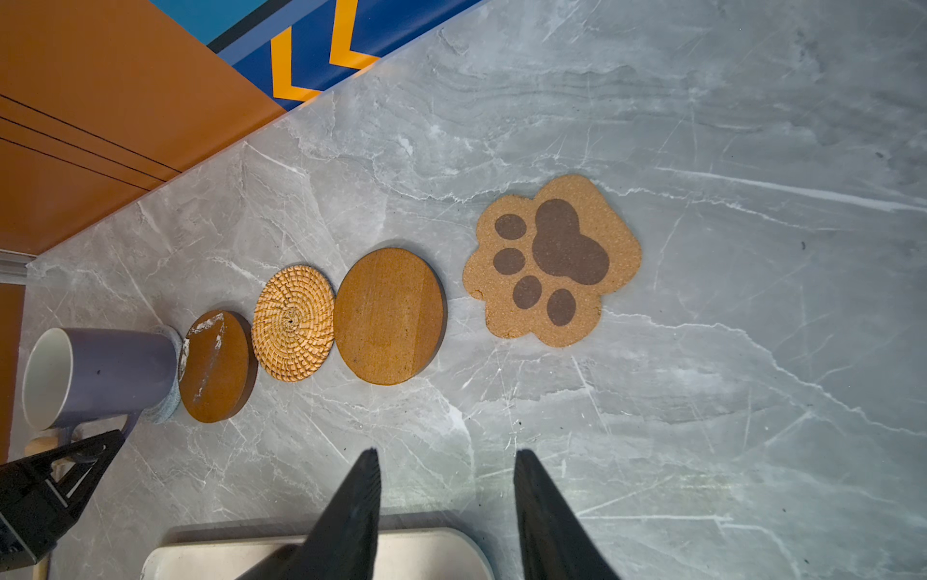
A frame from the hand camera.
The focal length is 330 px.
If only the left half of the picture were blacked out, would the mug be mostly blacked out too?
Answer:
Yes
After a pan to centre the mug that goes twice as far as needed, on which side of centre does the mug end up, right or left?
Answer:
Right
